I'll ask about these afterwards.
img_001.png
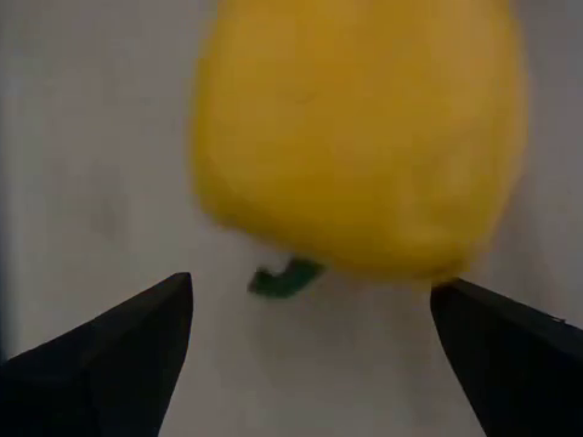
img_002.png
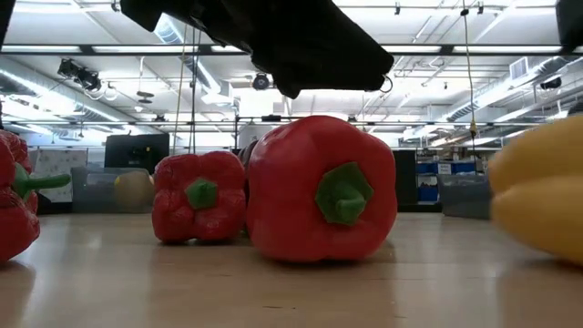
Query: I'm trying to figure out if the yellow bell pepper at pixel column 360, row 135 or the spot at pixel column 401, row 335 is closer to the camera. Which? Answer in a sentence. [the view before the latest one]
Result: Of the two, the yellow bell pepper at pixel column 360, row 135 and the spot at pixel column 401, row 335, the one nearest the camera is the yellow bell pepper at pixel column 360, row 135.
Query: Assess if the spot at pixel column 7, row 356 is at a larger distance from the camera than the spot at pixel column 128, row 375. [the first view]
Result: Yes
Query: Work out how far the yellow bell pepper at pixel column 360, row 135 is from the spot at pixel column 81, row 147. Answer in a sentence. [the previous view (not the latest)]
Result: The actual distance between the yellow bell pepper at pixel column 360, row 135 and the spot at pixel column 81, row 147 is close to 132 millimetres.
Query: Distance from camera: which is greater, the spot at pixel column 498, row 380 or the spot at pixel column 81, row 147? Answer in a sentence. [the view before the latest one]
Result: Ranking the spot at pixel column 498, row 380 and the spot at pixel column 81, row 147 by depth, the farther comes out as the spot at pixel column 81, row 147.
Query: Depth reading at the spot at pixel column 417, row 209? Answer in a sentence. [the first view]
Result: As far as I can tell, the spot at pixel column 417, row 209 is 81 millimetres from the camera.
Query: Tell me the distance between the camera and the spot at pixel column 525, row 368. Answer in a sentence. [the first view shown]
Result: Seen from the camera, the spot at pixel column 525, row 368 lies at a depth of 73 millimetres.
